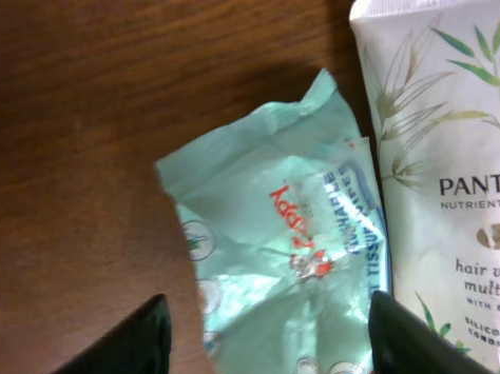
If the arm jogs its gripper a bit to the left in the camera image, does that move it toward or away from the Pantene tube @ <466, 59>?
away from
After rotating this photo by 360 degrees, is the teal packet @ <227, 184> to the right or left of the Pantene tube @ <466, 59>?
left
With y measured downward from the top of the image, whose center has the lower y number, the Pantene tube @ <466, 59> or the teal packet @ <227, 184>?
the Pantene tube
